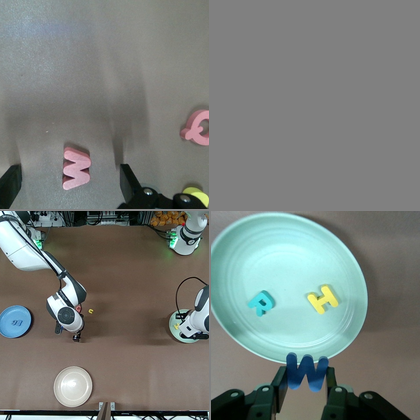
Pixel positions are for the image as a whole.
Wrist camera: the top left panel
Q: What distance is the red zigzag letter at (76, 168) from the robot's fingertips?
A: Approximately 2.1 cm
